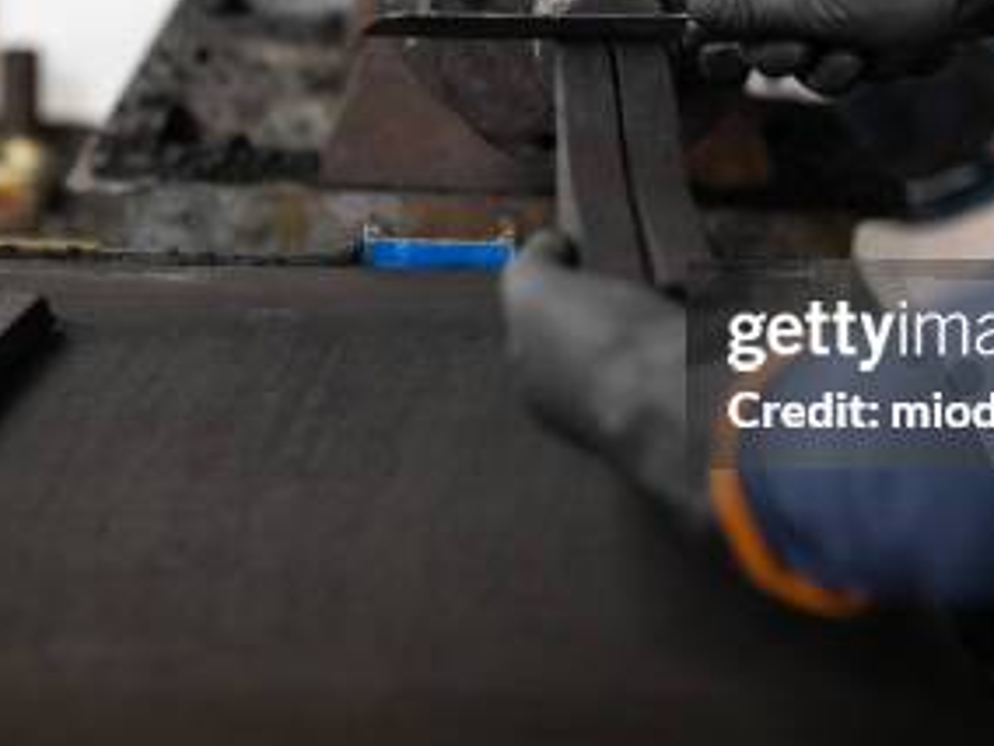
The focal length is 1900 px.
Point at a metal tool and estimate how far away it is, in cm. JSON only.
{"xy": [540, 26], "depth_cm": 94.7}
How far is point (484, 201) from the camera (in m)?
1.16
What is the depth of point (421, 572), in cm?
71.7
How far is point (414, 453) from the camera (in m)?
0.79
